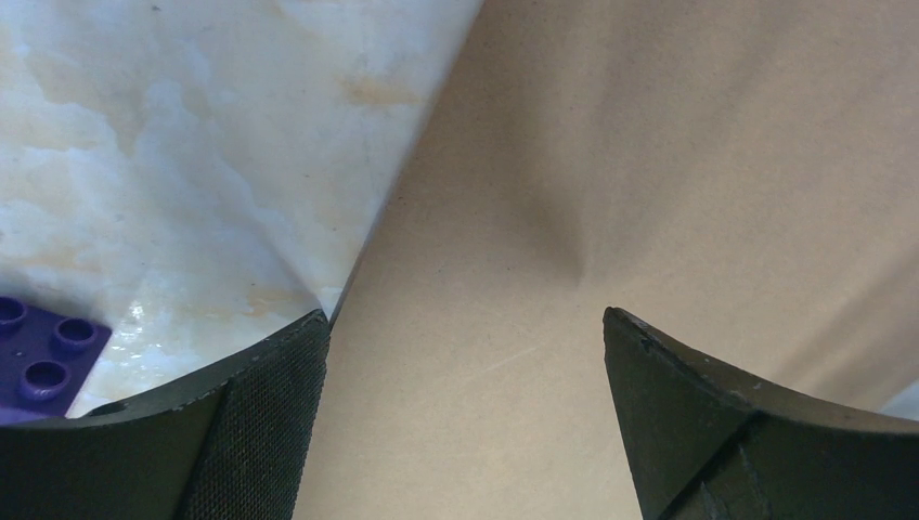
**What's the lateral misalignment of the purple studded brick near (43, 358) relative to the jaws?
A. right 4 in
B. left 4 in**
B. left 4 in

